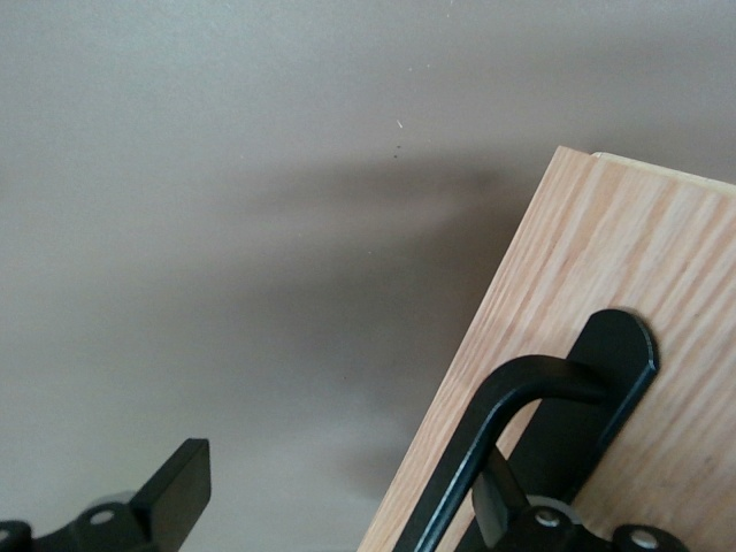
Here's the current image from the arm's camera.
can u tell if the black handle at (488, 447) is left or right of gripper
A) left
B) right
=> B
